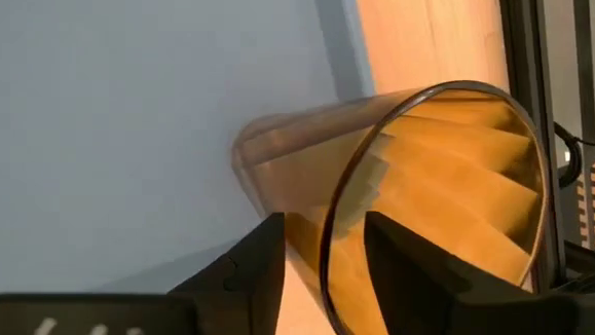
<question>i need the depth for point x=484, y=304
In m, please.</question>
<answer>roughly 0.05 metres</answer>
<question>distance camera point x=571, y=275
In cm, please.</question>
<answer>roughly 30 centimetres</answer>
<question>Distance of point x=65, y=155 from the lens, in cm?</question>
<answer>roughly 20 centimetres</answer>
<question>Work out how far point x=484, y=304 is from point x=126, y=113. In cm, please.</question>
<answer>roughly 22 centimetres</answer>
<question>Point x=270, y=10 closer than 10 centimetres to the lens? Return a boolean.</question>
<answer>false</answer>
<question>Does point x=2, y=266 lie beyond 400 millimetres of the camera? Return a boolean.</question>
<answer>false</answer>
